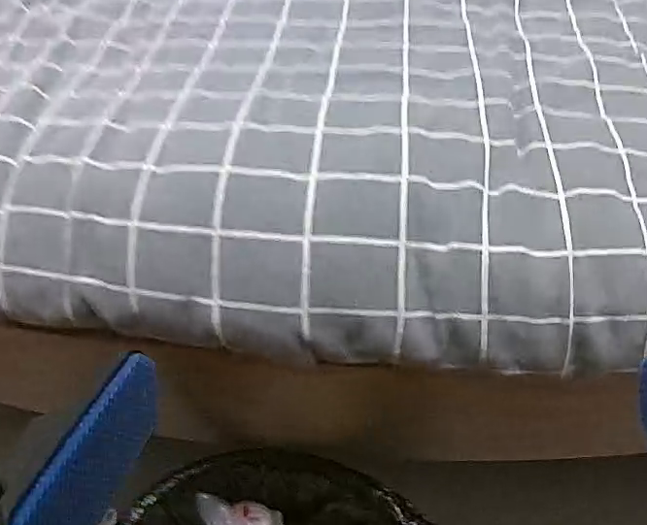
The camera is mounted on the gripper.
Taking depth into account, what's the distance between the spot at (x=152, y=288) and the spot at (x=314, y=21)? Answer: 25.2 cm
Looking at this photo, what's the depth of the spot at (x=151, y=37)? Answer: Maybe 45.0 cm.
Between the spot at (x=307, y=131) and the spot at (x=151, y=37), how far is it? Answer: I get 20.1 cm.
